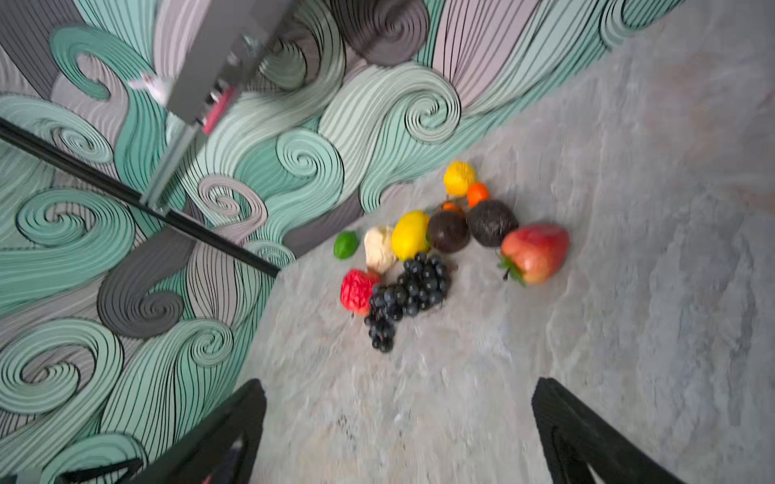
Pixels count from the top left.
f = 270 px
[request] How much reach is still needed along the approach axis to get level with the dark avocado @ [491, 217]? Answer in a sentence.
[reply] The dark avocado @ [491, 217] is 0.252 m ahead.
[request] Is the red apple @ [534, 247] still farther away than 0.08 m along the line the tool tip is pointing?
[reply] yes
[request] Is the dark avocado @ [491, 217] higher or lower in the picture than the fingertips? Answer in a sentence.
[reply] The dark avocado @ [491, 217] is higher in the picture.
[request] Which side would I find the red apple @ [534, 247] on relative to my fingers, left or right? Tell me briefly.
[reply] Right, that's it.
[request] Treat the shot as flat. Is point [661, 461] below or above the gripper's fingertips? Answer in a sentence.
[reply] Point [661, 461] appears below the gripper's fingertips in the shot.
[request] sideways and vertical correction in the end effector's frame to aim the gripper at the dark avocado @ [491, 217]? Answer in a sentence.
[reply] Move 0.117 m right and 0.040 m down.
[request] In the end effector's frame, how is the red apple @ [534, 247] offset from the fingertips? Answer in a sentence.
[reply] Shift 0.142 m right, 0.045 m down and 0.187 m forward.
